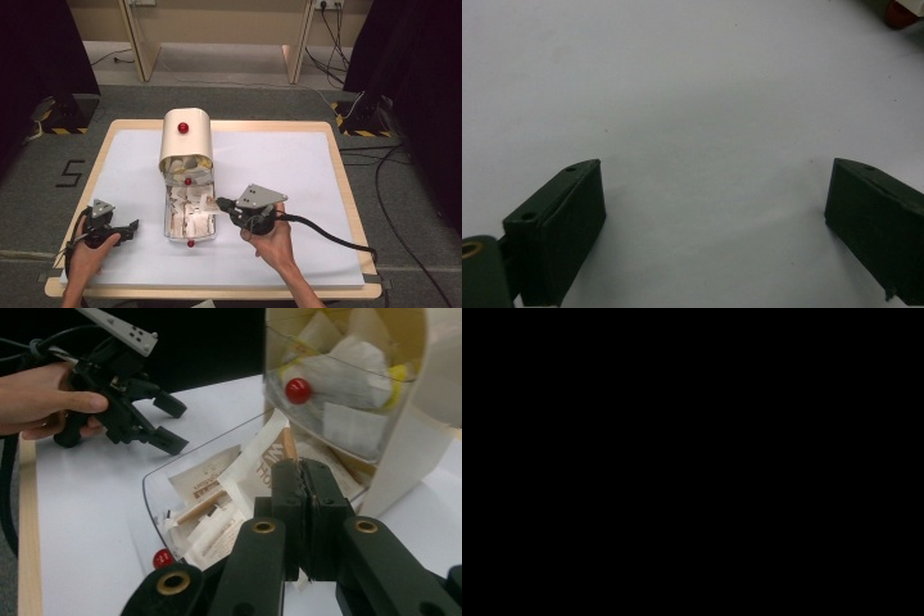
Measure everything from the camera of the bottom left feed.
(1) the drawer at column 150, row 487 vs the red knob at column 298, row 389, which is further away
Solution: the drawer
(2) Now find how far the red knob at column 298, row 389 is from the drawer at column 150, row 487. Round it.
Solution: 0.14 m
